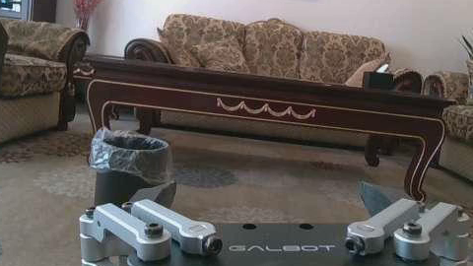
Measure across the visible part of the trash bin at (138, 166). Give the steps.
Actual span ≈ 24.4 cm
Edges: (90, 166), (170, 167)
Apparent span = √((170 − 90)² + (167 − 166)²) = 80 px
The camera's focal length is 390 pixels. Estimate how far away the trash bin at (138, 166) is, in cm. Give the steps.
Depth = focal length × actual span ÷ apparent span = 390 × 24.4 ÷ 80 = 119.0 cm
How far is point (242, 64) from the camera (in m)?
3.376
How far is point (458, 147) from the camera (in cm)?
235.6
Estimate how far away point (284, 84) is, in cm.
168.2
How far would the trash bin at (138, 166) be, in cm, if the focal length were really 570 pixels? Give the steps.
Depth = focal length × actual span ÷ apparent span = 570 × 24.4 ÷ 80 = 173.8 cm
